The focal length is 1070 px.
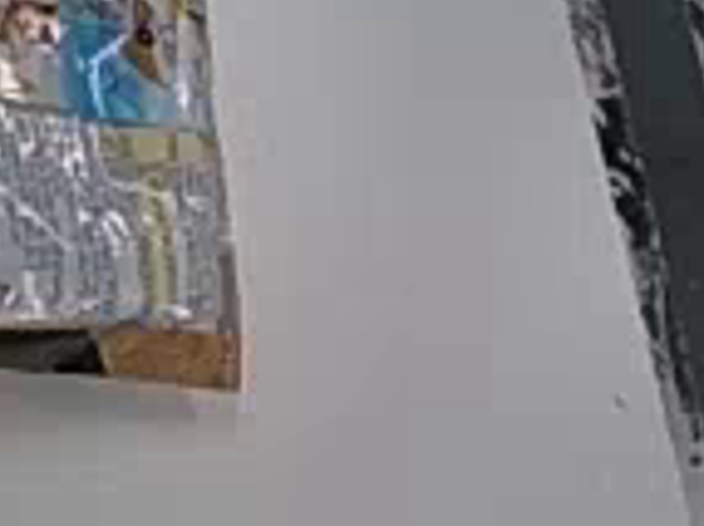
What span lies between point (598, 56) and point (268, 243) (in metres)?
1.919

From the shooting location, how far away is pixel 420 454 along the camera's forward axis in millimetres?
407

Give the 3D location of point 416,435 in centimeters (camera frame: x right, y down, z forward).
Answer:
(2.2, 6.5, 40.8)

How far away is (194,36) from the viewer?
0.342m

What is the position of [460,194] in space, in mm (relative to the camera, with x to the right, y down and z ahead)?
(43, -28, 477)

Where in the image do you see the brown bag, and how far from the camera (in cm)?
(61, 228), 28.4 cm

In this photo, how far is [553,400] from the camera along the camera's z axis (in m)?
0.473

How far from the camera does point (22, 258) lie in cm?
27.3

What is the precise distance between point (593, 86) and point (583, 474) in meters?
1.777

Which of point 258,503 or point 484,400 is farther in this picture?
point 484,400

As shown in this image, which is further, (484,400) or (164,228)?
(484,400)

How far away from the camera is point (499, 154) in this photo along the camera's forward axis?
507 mm

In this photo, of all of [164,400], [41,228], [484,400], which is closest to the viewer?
[41,228]

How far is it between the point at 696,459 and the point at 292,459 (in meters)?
1.745

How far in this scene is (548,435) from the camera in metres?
0.463

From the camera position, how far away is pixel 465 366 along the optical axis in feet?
1.444

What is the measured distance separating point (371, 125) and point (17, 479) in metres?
0.225

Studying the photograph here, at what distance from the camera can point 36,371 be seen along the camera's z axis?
0.292m
